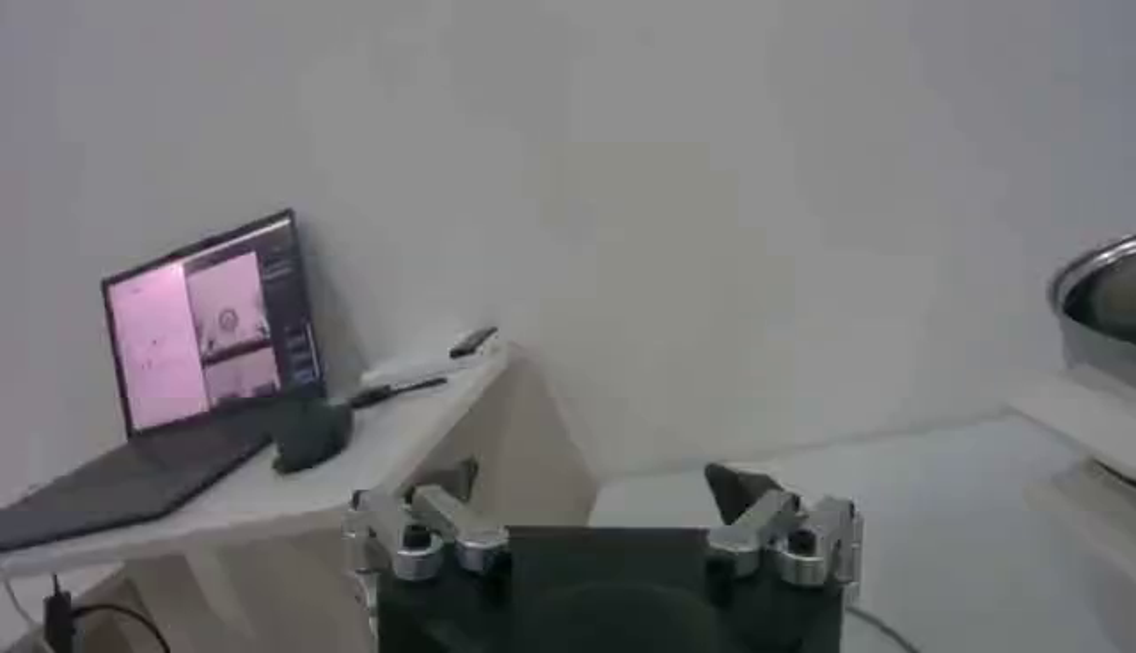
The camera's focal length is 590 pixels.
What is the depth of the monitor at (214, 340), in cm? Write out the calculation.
Actual size ≈ 23.6 cm
Opposite edges: (194, 245), (228, 408)
Size in the image = √((228 - 194)² + (408 - 245)²) = 167 px
Depth = focal length · actual size / size in the image = 590 · 23.6 / 167 = 83.4 cm
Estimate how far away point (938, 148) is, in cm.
56.5
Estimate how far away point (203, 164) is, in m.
0.799
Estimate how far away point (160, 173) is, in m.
0.822
